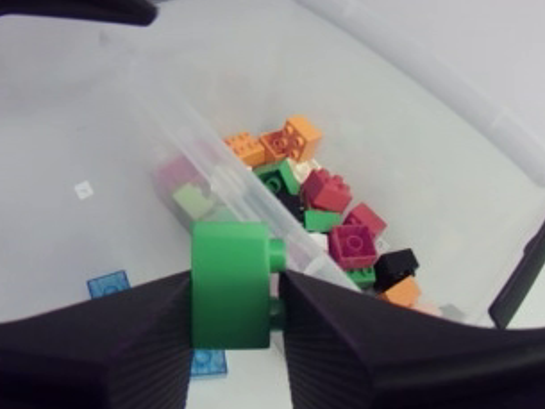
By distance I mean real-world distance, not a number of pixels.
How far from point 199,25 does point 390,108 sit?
0.522ft

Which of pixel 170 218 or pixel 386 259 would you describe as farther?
pixel 170 218

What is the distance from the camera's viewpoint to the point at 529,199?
23.0cm

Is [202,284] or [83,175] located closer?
[202,284]

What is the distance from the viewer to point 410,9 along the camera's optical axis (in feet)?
1.665

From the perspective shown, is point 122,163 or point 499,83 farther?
point 499,83

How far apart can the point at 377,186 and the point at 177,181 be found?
168 millimetres

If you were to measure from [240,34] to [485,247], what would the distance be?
25.4 cm

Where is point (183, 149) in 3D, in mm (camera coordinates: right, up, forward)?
(-42, 26, 187)

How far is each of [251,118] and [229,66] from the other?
7.3 cm

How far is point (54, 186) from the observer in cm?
35.1

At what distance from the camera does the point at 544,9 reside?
0.364 meters

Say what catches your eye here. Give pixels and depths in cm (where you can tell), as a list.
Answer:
- green brick [231,281]: 10.0 cm
- clear plastic container [440,68]

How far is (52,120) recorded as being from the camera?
1.307 ft

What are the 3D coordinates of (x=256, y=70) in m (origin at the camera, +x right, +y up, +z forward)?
(-0.014, 0.121, 0.354)

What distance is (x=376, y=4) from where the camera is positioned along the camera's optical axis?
21.43 inches

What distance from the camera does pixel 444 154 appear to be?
0.912 feet

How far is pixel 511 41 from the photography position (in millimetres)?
420
